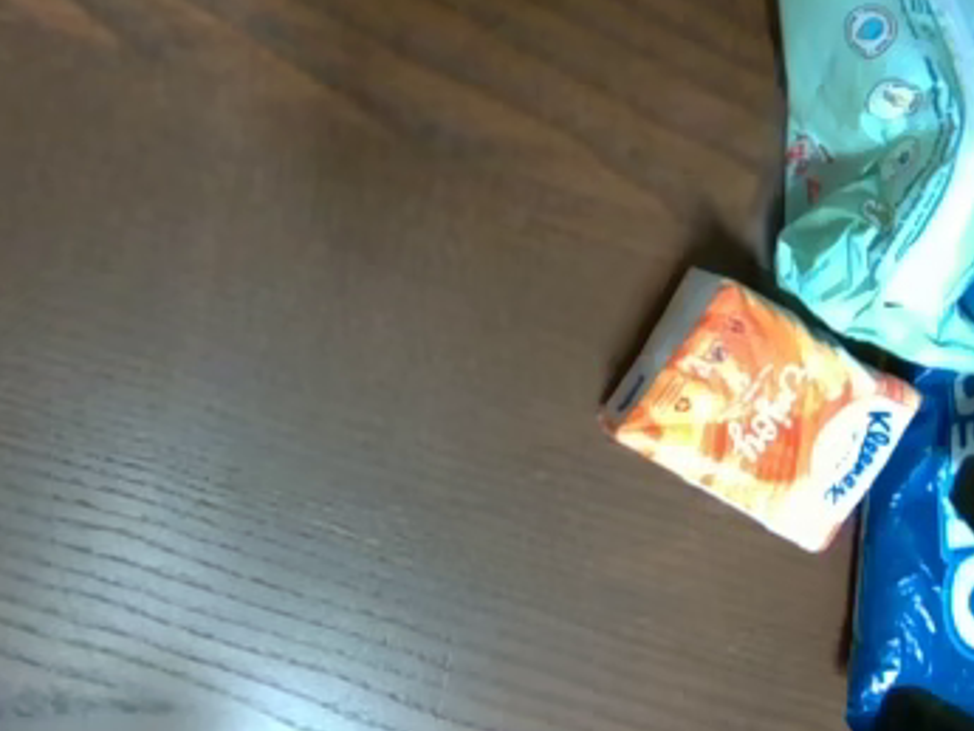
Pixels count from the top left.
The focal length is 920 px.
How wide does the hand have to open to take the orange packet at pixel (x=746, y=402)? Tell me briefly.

The orange packet at pixel (x=746, y=402): about 5.1 cm.

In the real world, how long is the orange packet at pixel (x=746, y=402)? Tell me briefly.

Roughly 7.4 cm at its longest.

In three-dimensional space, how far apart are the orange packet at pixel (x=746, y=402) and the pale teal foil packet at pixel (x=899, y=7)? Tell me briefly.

Close to 10.6 cm.

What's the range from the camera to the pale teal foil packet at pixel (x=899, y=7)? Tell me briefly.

22.8 cm or so.

